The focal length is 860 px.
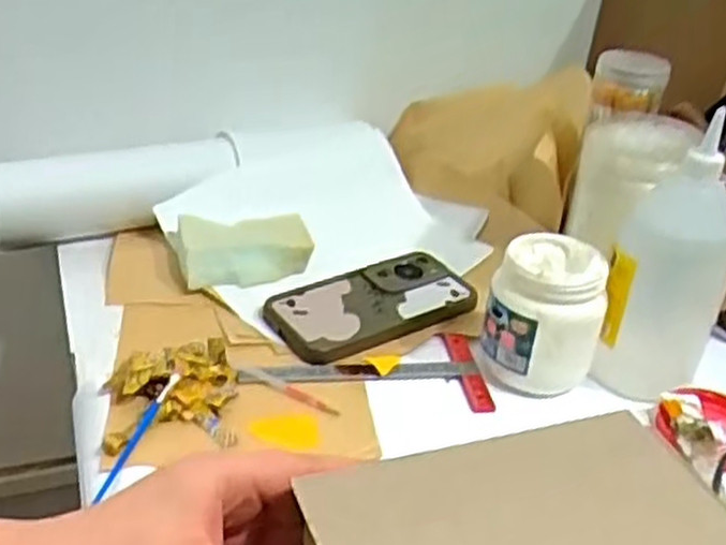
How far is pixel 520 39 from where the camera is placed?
2.966ft

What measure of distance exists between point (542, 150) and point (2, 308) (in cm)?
51.9

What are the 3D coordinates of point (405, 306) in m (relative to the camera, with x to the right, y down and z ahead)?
(0.033, 0.026, 0.658)

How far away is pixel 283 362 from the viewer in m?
0.61

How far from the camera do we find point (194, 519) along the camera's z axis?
0.35 metres

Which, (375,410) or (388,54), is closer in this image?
(375,410)

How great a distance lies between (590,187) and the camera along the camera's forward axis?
2.122ft

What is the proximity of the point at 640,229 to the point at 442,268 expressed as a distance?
0.18m

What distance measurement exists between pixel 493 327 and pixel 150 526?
12.63 inches

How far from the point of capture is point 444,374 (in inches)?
24.07

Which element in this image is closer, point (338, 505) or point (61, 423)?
point (338, 505)

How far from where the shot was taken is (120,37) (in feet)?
1.59

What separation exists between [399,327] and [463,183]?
310 millimetres

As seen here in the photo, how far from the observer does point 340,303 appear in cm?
66.5

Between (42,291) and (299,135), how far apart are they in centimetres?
27.9

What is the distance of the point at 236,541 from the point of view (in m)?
0.38

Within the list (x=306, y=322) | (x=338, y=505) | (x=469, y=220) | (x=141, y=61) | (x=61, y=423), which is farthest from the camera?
(x=61, y=423)

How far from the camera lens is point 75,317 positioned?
2.230 feet

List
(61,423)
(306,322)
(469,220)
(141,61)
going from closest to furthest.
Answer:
1. (141,61)
2. (306,322)
3. (469,220)
4. (61,423)

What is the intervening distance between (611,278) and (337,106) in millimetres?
419

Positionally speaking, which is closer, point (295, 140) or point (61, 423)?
point (295, 140)

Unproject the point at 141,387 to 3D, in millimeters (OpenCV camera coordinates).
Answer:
(-141, 73, 543)

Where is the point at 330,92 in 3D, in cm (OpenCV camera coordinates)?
(-3.3, -18.1, 86.9)
